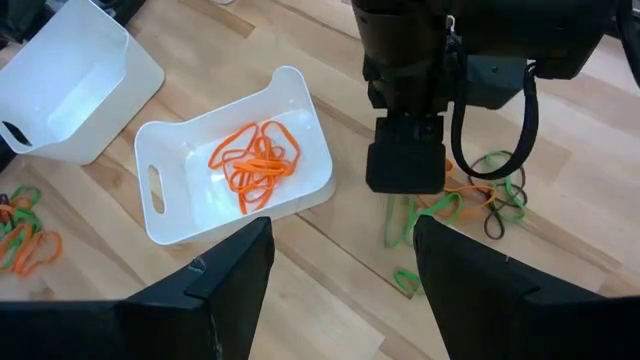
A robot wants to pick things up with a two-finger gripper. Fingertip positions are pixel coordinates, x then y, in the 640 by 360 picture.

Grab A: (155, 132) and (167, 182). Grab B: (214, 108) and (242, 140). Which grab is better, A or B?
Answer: B

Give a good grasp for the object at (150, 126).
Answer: [[215, 106], [239, 141]]

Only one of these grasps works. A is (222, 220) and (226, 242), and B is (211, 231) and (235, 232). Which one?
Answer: A

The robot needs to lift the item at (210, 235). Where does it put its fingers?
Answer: [[216, 258], [226, 208]]

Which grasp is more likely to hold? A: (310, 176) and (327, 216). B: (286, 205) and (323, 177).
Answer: A

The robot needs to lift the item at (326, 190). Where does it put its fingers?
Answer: [[301, 189], [318, 212]]

